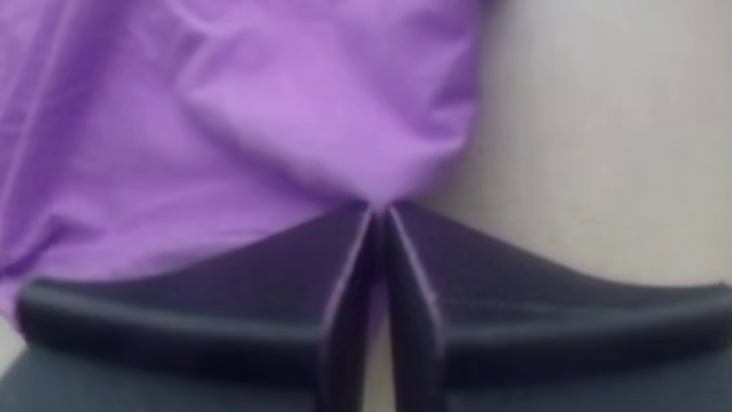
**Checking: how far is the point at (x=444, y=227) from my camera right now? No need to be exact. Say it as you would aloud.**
eighty-five millimetres

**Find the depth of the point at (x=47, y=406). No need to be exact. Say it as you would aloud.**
thirty-seven millimetres

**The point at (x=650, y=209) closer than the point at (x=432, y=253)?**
no

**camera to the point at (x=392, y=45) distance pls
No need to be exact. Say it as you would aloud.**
one hundred twenty-seven millimetres

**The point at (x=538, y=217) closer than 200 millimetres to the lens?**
yes

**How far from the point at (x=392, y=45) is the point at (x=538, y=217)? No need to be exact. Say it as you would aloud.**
sixty-four millimetres

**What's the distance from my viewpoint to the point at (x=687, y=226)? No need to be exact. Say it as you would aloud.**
one hundred twenty-four millimetres

